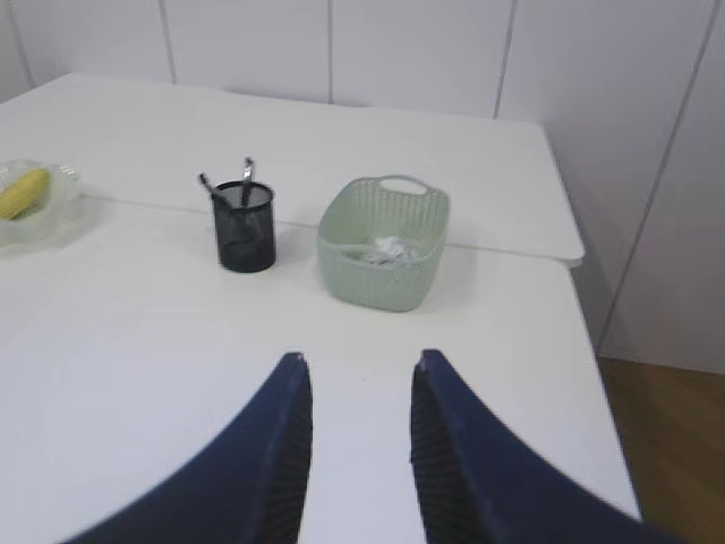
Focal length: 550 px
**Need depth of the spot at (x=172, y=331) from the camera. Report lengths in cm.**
65.2 cm

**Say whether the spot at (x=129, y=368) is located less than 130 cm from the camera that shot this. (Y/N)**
Y

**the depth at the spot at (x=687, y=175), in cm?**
128.7 cm

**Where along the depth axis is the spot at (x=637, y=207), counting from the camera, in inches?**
53.5 in

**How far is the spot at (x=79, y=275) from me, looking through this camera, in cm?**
73.1 cm

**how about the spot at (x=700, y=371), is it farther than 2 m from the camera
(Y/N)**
N

